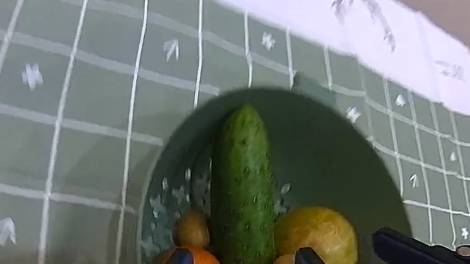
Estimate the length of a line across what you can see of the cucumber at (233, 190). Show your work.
Real span ≈ 3.7 cm
Edge pixels: (210, 191), (273, 189)
Span in the image = √((273 − 210)² + (191 − 189)²) = 63 px
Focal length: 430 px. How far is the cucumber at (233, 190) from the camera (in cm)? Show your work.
Depth = focal length × real span ÷ span in the image = 430 × 3.7 ÷ 63 = 25.3 cm
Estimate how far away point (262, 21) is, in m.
0.389
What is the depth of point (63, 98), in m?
0.260
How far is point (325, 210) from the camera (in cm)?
28.4
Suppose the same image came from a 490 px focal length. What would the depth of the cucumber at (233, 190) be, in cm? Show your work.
Depth = focal length × real span ÷ span in the image = 490 × 3.7 ÷ 63 = 28.8 cm
